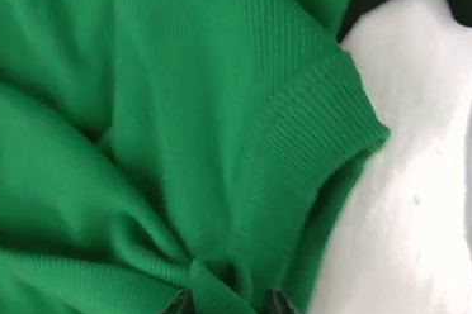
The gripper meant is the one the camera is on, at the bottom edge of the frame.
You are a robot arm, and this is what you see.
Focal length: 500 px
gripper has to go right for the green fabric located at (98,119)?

Nope

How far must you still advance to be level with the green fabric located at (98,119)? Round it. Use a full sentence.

Along the tool axis, the green fabric located at (98,119) sits beyond the tool tip by 0.06m.

